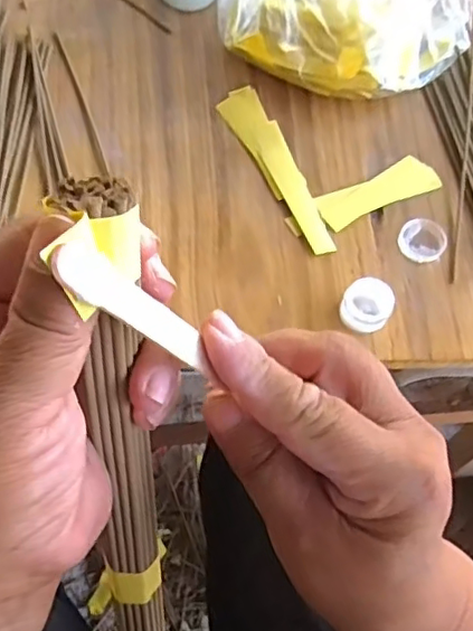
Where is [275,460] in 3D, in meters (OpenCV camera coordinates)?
(0.012, 0.046, 0.193)

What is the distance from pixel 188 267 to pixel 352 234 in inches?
5.53

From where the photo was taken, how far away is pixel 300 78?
1.930ft

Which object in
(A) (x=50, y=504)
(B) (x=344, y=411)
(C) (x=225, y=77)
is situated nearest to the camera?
(A) (x=50, y=504)

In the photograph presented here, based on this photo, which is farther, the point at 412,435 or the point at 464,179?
the point at 464,179

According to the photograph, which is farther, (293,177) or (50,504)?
(293,177)

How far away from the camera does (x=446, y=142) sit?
0.60 meters

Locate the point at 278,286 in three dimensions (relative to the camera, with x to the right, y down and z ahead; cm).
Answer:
(3.3, -2.0, 50.6)

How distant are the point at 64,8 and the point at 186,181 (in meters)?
0.23

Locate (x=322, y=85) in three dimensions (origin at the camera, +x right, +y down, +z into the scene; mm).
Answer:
(74, -197, 597)

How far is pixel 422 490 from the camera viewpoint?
0.588ft

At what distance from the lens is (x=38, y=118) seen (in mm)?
560

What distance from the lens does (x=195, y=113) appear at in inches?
23.09

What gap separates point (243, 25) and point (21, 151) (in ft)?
0.74

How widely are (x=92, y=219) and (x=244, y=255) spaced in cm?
36.0

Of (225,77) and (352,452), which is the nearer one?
(352,452)

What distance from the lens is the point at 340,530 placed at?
186mm

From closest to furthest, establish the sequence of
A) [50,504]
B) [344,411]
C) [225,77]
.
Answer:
[50,504]
[344,411]
[225,77]

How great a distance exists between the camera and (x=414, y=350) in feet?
1.61

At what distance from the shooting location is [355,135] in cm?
59.5

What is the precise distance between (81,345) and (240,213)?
1.286 ft

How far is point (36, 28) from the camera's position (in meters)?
0.61

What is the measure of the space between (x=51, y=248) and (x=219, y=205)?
0.40m
